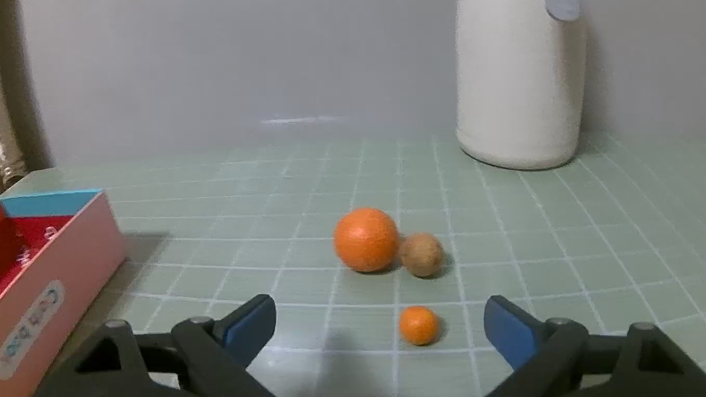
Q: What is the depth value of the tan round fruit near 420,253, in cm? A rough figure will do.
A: 22 cm
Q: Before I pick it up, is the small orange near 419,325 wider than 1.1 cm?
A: yep
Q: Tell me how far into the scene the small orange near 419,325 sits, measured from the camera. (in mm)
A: 181 mm
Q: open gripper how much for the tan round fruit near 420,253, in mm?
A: 29 mm
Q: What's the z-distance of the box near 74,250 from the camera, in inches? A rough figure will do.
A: 8 in
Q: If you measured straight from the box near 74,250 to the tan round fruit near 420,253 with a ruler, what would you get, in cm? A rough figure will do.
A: 23 cm
